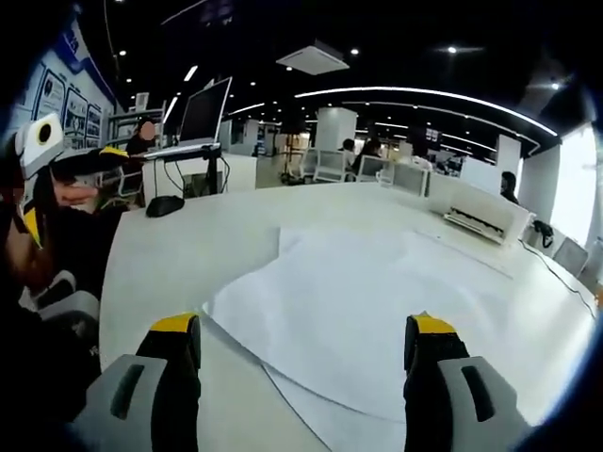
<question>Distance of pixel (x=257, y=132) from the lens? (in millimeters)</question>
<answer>approximately 4519 millimeters</answer>
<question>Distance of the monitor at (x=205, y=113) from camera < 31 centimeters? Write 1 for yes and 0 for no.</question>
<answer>0</answer>
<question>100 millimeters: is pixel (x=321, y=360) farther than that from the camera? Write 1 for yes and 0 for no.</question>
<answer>1</answer>
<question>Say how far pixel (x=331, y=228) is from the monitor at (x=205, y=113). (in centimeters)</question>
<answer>approximately 59.7 centimeters</answer>
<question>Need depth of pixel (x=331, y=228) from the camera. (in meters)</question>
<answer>approximately 0.371 meters</answer>
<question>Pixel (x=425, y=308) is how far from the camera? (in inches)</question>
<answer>approximately 7.1 inches</answer>
